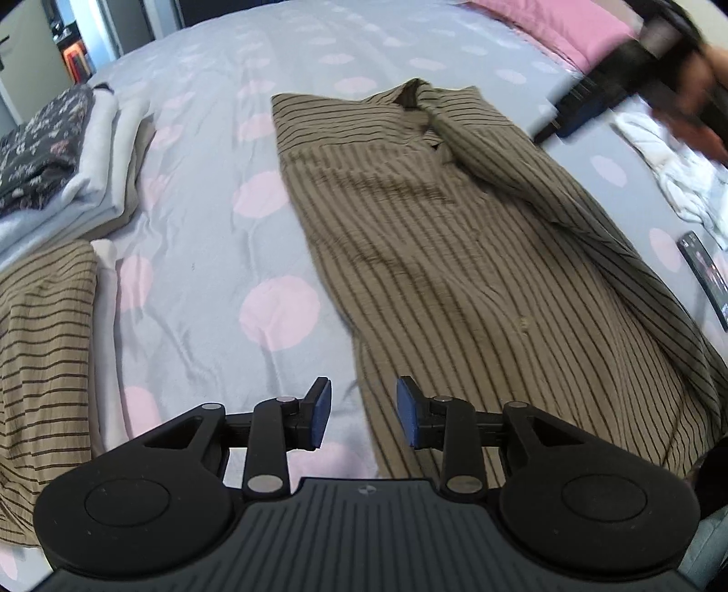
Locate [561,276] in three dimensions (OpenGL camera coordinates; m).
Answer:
(0.170, 0.022, -0.270)

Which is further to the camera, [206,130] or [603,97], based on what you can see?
[206,130]

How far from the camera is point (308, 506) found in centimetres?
5.2

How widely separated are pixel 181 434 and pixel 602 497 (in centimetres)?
9.9

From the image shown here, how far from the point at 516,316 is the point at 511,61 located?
1.962ft

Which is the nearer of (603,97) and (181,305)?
(603,97)

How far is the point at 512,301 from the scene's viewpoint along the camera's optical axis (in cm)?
26.4

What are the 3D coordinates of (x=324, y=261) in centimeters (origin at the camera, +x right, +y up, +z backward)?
(-3.9, 3.2, -27.5)

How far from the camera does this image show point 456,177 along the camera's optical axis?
33.0 cm

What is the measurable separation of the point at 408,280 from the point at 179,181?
0.994 feet

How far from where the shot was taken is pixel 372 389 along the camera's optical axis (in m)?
0.231

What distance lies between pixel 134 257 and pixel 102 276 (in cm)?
4.9

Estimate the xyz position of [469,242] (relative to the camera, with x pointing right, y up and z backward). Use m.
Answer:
(0.081, 0.048, -0.270)

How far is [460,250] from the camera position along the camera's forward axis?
0.267 m

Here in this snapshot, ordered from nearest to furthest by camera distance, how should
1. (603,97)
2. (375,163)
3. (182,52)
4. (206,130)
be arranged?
1. (603,97)
2. (375,163)
3. (206,130)
4. (182,52)

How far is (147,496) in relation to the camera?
0.046 metres

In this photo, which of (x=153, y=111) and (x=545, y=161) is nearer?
(x=545, y=161)

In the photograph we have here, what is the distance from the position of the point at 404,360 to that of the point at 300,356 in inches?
3.06

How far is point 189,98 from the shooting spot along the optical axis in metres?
0.451

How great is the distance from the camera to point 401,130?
35.2 cm

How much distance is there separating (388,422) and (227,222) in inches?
9.45

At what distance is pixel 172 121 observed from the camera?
16.43 inches

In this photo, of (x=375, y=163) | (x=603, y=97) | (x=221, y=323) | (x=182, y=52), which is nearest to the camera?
(x=603, y=97)
